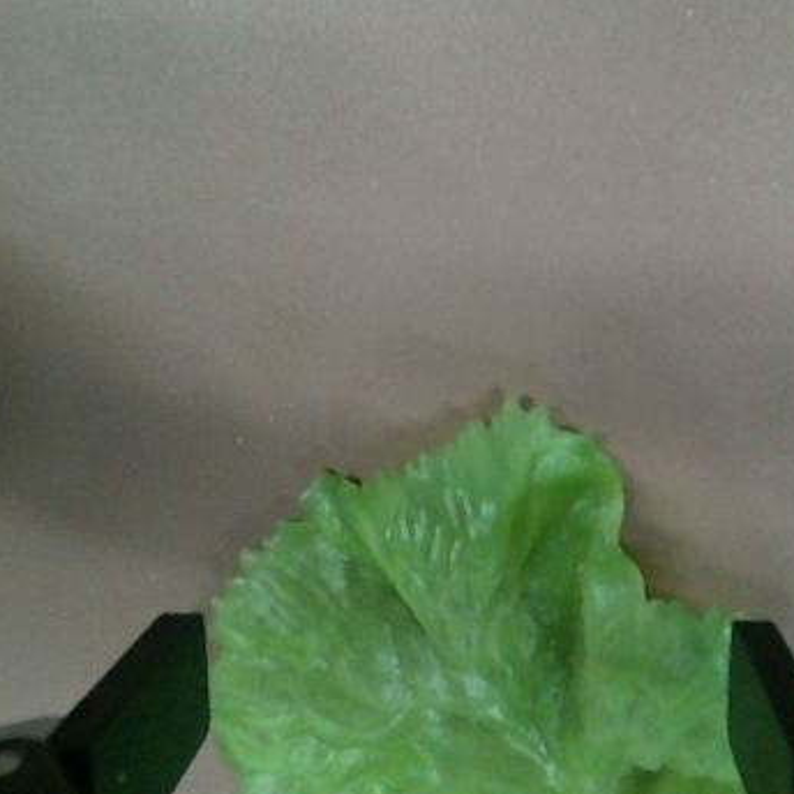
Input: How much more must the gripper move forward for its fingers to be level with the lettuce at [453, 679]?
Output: 1.8 cm
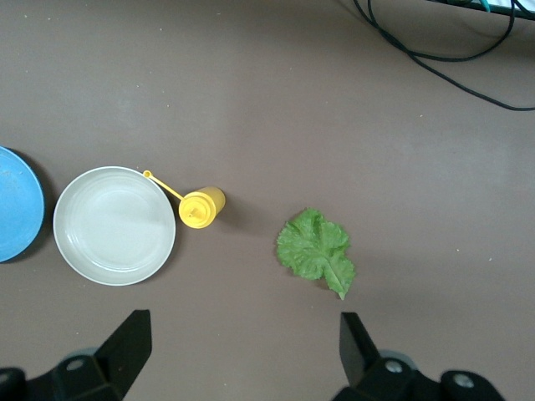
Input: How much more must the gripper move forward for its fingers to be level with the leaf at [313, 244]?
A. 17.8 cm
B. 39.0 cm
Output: B
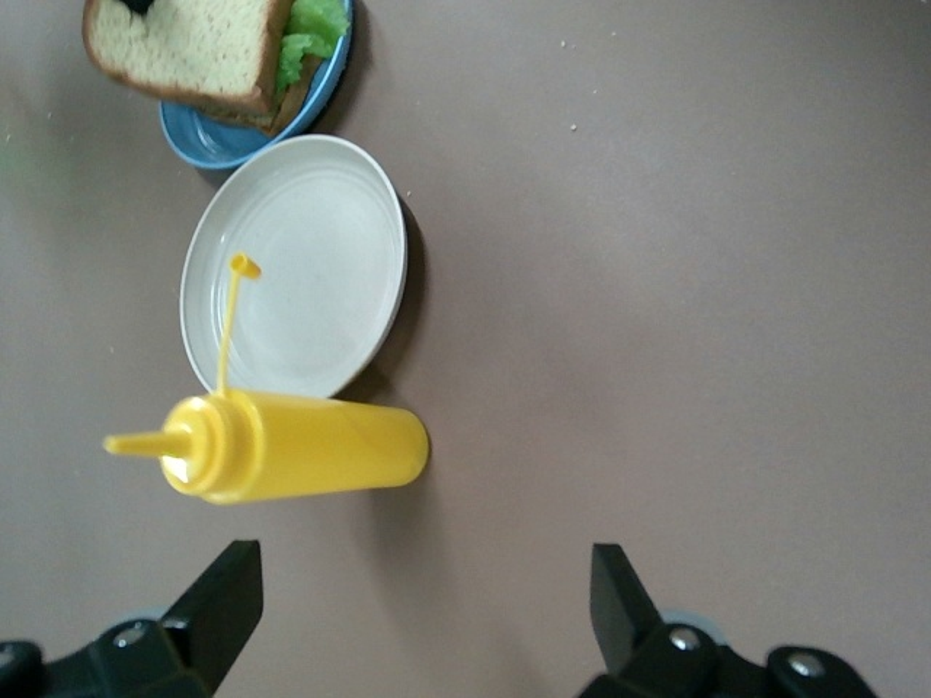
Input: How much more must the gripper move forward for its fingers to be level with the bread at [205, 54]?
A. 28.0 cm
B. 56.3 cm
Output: A
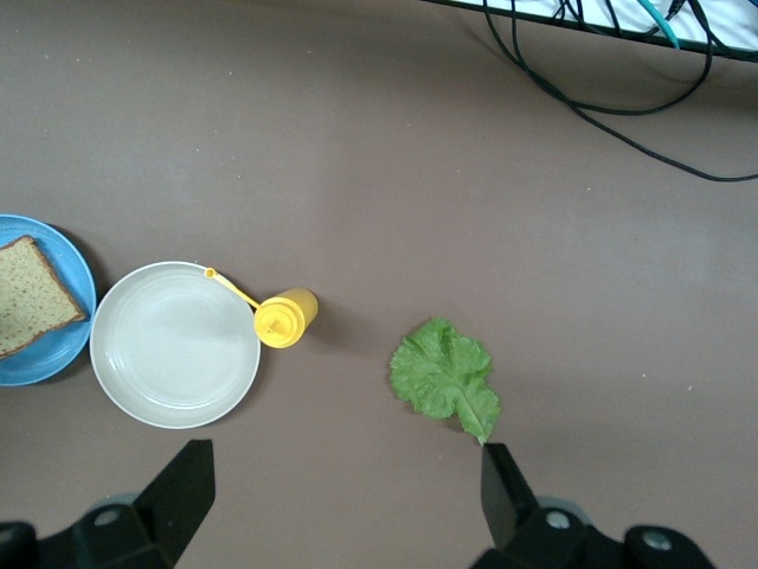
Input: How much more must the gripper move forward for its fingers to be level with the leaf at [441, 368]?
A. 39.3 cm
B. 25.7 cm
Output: A
